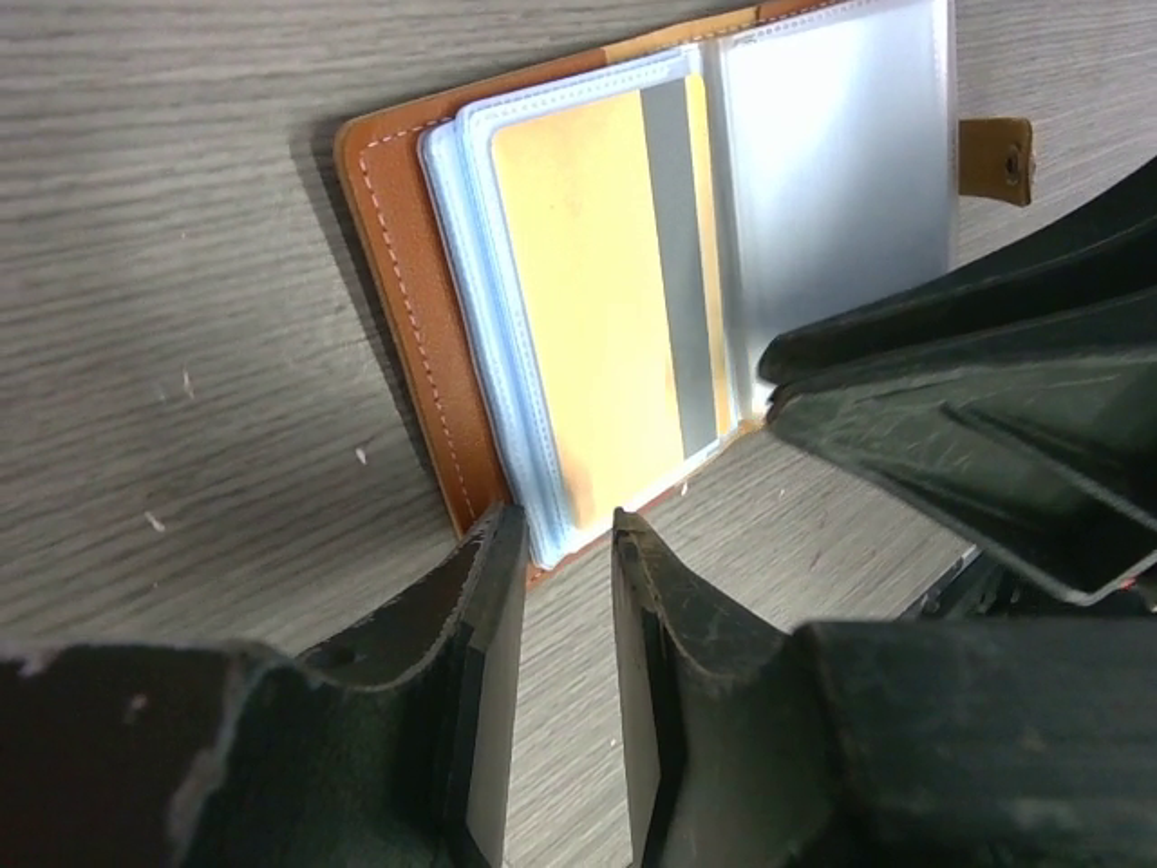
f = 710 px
What is the 3D position of the thin credit card relative to the camera, given as x, y, z in meters with axes x forward, y left, z up?
(0.136, -0.005, 0.050)

